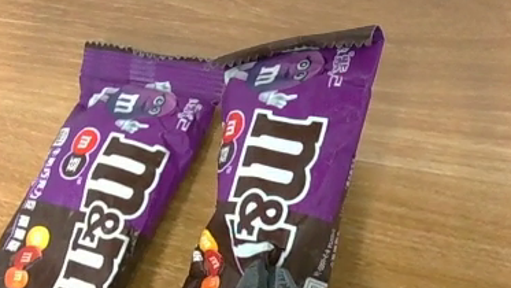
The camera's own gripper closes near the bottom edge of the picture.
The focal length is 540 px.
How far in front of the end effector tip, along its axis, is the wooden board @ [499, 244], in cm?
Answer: ~2.1cm.
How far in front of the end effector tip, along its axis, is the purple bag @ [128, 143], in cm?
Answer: ~5.6cm.
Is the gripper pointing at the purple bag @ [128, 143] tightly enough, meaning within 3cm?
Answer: No.
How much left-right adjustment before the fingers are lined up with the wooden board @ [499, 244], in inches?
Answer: Right by 2.9in.
